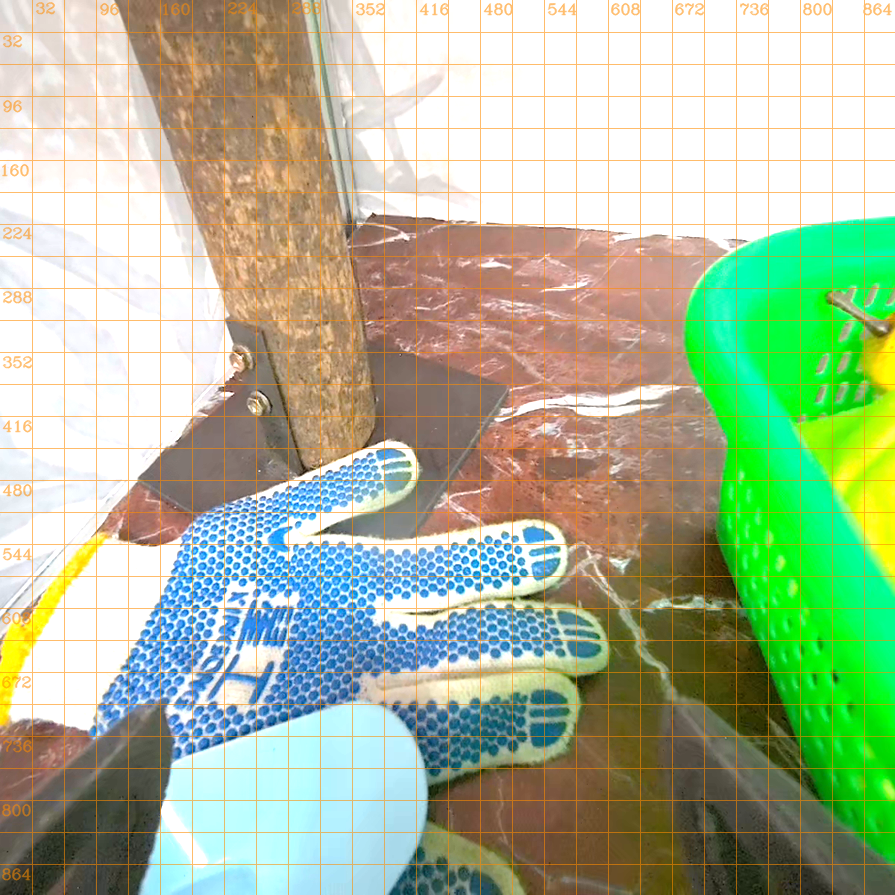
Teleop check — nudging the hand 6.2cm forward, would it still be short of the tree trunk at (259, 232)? yes
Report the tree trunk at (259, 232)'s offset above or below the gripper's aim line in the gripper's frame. Estimate: 7.2cm up.
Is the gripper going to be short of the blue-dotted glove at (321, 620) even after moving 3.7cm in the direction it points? yes
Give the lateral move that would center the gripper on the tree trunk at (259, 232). Maybe 5.1cm to the left.
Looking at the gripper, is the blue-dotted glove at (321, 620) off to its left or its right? I'm going with left.
